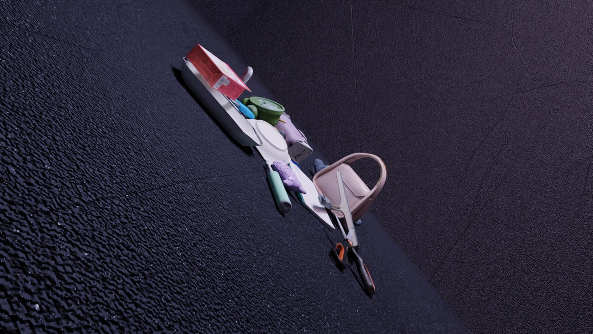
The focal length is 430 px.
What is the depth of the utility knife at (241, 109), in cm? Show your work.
Opposite edges: (230, 99), (252, 119)
True size parallel to the image plane ~ 7.9 cm
Size in pixels = sqrt((252 - 230)**2 + (119 - 99)**2) = 30 px
Distance from the camera = focal length * true size / size in pixels = 430 * 7.9 / 30 = 113.2 cm
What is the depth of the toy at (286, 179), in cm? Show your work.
Opposite edges: (276, 160), (298, 192)
True size parallel to the image plane ~ 9.5 cm
Size in pixels = sqrt((298 - 276)**2 + (192 - 160)**2) = 39 px
Distance from the camera = focal length * true size / size in pixels = 430 * 9.5 / 39 = 104.7 cm
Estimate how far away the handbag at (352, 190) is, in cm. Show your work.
Opposite edges: (375, 154), (334, 205)
True size parallel to the image plane ~ 21.1 cm
Size in pixels = sqrt((375 - 334)**2 + (205 - 154)**2) = 65 px
Distance from the camera = focal length * true size / size in pixels = 430 * 21.1 / 65 = 139.6 cm
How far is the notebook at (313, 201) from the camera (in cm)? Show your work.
Opposite edges: (293, 162), (324, 223)
True size parallel to the image plane ~ 19.1 cm
Size in pixels = sqrt((324 - 293)**2 + (223 - 162)**2) = 68 px
Distance from the camera = focal length * true size / size in pixels = 430 * 19.1 / 68 = 120.8 cm
